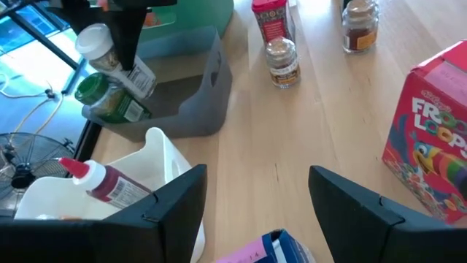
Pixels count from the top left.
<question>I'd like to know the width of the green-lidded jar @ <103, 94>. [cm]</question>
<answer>It's about 5.0 cm across.</answer>
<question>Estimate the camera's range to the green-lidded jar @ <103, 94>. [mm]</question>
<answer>Roughly 302 mm from the viewpoint.</answer>
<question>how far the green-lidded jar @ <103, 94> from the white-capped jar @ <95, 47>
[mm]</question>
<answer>~61 mm</answer>
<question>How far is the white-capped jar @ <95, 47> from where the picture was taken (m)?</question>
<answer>I'd say 0.267 m.</answer>
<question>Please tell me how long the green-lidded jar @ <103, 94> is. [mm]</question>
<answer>Roughly 79 mm.</answer>
